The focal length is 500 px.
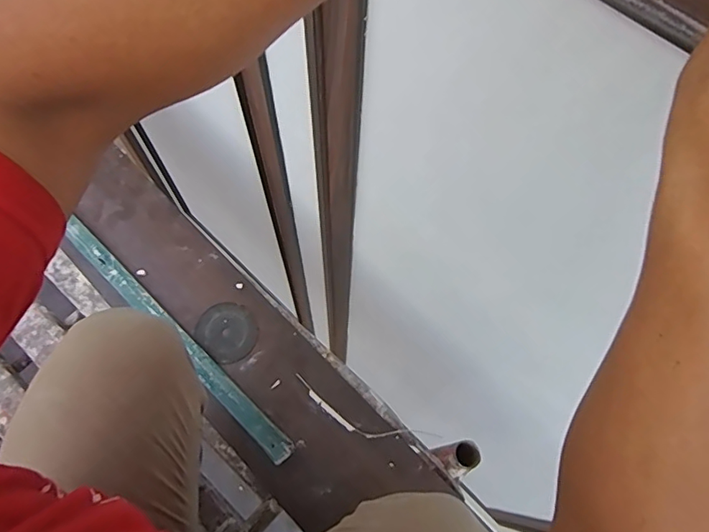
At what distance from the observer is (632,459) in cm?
24.9

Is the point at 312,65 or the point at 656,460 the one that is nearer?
the point at 656,460

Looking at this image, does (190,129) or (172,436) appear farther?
(190,129)

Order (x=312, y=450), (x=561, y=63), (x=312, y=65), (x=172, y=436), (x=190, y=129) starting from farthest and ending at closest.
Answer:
(x=190, y=129), (x=561, y=63), (x=312, y=450), (x=312, y=65), (x=172, y=436)

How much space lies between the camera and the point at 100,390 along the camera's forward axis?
17.37 inches

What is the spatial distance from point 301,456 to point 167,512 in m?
0.309

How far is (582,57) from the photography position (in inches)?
33.18

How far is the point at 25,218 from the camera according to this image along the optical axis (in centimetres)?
21.7

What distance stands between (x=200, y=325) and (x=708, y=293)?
731 millimetres

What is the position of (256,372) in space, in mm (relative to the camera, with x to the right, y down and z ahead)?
(-158, 172, 800)

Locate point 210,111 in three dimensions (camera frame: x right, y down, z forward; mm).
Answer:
(-418, -447, 1424)

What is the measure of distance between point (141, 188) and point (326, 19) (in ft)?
1.679

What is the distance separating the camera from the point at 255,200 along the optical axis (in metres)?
1.624

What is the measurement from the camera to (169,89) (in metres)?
0.239

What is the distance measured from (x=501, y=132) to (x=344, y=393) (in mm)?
539

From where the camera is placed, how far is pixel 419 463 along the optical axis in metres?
0.766

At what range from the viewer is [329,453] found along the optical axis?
76.3 cm

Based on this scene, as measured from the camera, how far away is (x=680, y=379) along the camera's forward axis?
0.235 metres

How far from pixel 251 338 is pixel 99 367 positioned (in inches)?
14.91

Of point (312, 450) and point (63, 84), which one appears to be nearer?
point (63, 84)

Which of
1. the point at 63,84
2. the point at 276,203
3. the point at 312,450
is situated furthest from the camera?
the point at 276,203

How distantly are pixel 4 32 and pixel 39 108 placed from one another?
0.030 meters

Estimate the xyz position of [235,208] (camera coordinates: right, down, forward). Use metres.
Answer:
(-0.393, -0.190, 1.624)
